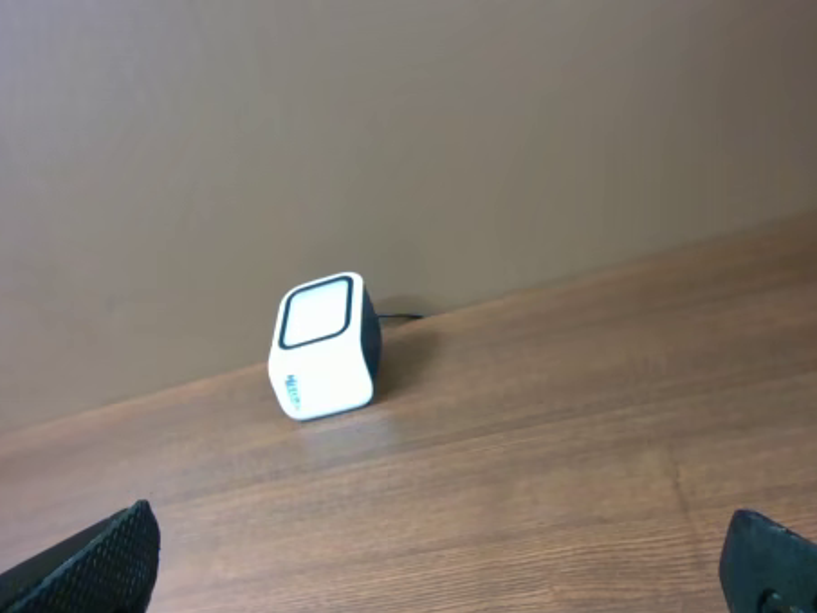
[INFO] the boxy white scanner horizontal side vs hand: left
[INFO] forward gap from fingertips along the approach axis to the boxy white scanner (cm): 39.4
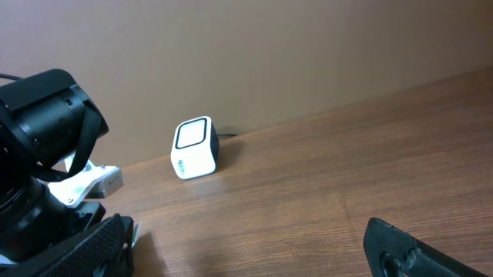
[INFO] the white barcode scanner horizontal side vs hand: left
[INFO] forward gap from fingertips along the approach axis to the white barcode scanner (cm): 39.4
